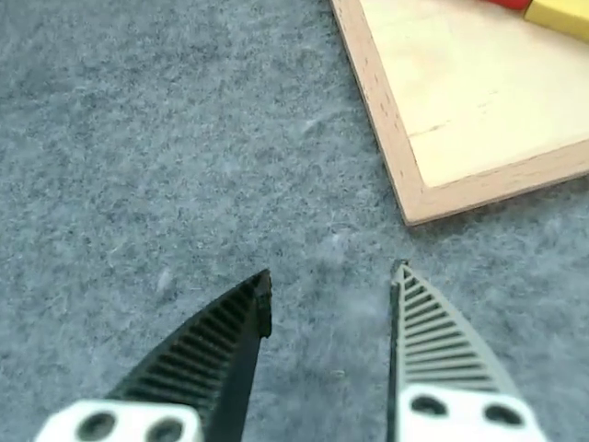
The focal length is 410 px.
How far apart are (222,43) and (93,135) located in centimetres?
6.6

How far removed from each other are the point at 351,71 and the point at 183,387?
12.5cm

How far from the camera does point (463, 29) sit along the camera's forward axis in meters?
0.15

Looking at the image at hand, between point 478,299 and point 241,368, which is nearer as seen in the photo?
point 241,368

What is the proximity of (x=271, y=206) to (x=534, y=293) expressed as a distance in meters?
0.09

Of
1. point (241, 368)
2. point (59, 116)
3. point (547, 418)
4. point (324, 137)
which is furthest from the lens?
point (59, 116)

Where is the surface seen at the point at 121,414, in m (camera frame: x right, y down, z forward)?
(-0.030, 0.034, 0.073)

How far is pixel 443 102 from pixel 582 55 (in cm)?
4.7

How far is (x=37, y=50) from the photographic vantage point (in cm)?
19.0

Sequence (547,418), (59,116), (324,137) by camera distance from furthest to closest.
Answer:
(59,116) → (324,137) → (547,418)

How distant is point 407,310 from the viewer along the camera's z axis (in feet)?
0.34

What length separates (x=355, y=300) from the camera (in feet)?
0.47

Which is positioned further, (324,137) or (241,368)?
(324,137)

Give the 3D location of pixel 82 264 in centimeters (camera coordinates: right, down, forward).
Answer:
(-8.5, 1.7, 16.7)

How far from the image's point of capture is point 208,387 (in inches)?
3.36

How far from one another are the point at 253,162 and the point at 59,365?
0.356 ft

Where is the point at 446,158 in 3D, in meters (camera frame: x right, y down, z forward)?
(0.052, -0.022, 0.143)

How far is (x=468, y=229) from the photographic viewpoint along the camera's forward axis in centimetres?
14.0

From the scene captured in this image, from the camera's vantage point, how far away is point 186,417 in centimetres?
7.3

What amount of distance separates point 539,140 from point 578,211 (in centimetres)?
2.6

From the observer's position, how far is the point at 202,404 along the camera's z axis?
80mm

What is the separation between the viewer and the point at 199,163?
0.16 meters

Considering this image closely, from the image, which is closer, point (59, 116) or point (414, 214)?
point (414, 214)
